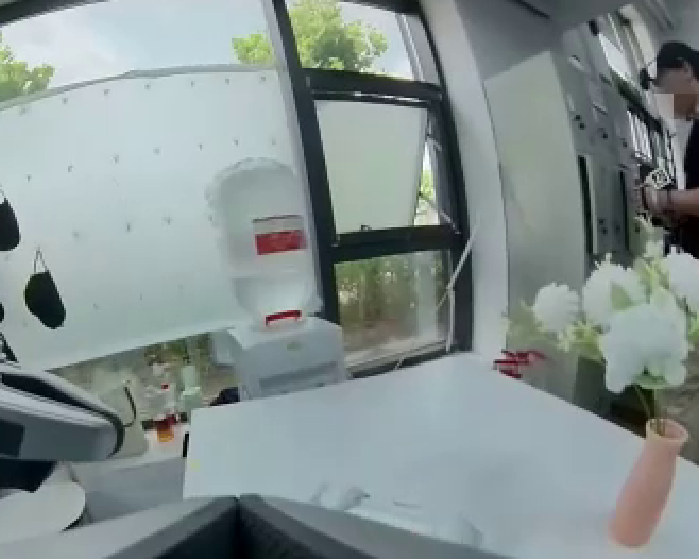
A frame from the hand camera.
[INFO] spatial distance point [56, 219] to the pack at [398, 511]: 1.540m.
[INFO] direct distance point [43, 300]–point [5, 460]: 1.316m.
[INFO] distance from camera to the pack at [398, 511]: 0.316m.
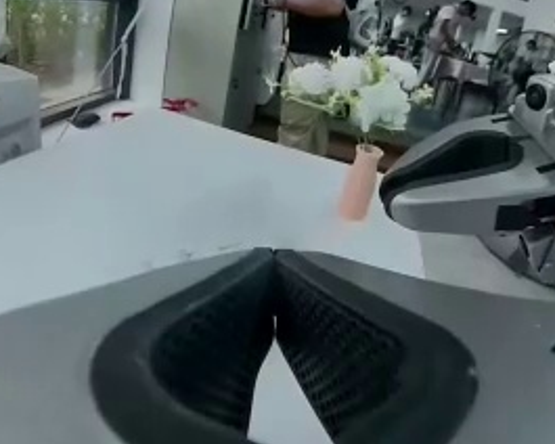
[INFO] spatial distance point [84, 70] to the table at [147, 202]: 1.709m.
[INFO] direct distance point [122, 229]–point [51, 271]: 0.117m.
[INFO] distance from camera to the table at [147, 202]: 0.510m.
